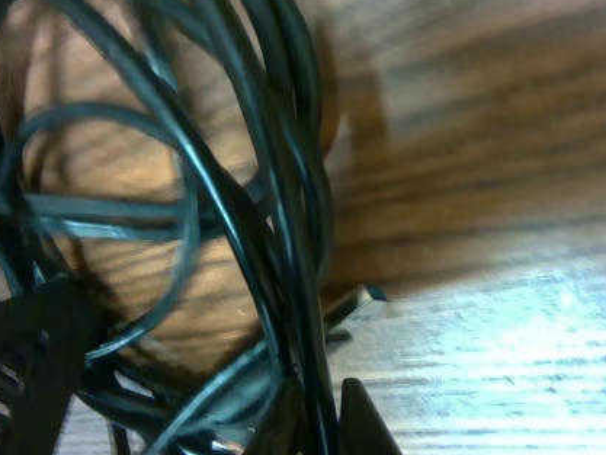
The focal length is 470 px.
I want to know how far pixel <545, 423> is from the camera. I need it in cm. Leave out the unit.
10.7

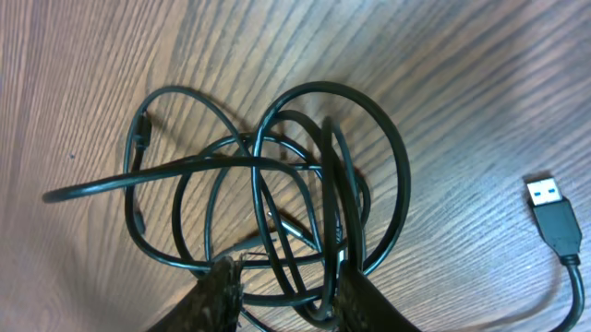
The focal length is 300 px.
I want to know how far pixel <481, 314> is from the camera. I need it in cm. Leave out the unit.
20.4

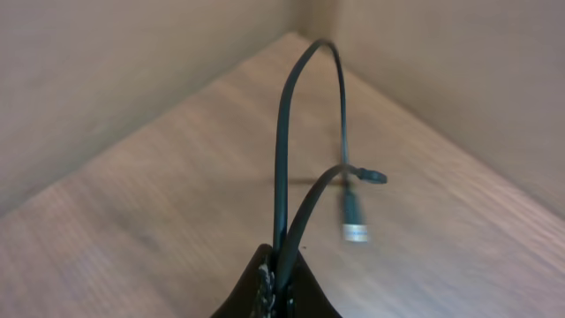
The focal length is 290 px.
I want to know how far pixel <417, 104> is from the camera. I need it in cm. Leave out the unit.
28.7

